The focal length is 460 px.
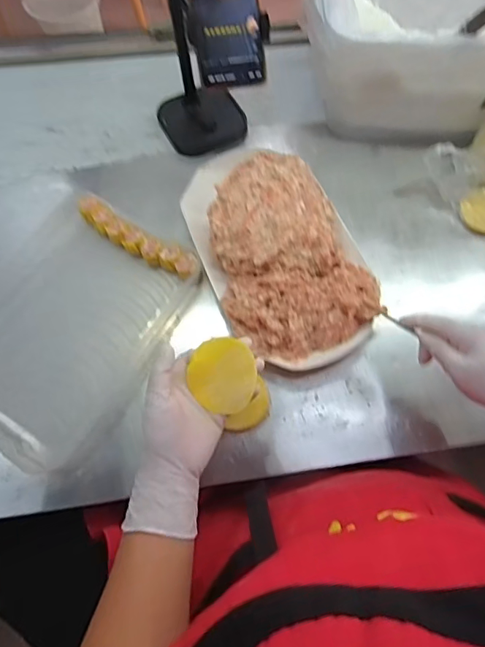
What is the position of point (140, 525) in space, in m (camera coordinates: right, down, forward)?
(-0.082, 0.164, 0.419)

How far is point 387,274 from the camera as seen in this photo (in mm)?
617

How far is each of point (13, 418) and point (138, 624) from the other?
0.288 metres

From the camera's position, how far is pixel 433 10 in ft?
2.243

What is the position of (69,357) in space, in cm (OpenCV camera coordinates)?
(-21.0, 3.6, 60.0)

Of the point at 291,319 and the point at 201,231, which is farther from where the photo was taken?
the point at 201,231

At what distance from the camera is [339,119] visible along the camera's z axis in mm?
659

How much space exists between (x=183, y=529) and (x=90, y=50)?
2.104 meters

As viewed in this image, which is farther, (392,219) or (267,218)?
(392,219)

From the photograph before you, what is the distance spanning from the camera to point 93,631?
1.294ft

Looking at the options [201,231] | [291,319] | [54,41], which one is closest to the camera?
[291,319]

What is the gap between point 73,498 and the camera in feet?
1.836

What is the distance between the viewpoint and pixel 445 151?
1.899ft

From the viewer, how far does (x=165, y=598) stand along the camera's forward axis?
0.403 metres

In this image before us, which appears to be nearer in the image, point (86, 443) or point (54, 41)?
point (86, 443)

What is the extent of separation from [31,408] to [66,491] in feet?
0.338

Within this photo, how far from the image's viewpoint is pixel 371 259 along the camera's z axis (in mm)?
628

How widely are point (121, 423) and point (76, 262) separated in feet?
0.723

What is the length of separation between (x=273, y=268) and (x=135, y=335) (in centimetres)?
19.6

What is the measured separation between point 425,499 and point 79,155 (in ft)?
2.162

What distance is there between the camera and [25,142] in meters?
0.722

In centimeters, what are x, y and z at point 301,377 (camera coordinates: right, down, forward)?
(7.5, 6.3, 57.6)

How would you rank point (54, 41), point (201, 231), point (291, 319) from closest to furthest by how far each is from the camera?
point (291, 319), point (201, 231), point (54, 41)
